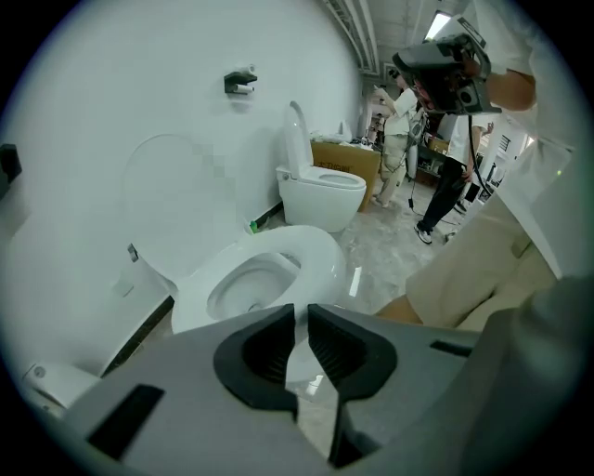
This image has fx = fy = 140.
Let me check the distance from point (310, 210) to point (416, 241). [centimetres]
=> Approx. 113.1 cm.
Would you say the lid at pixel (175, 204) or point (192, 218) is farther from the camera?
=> Point (192, 218).
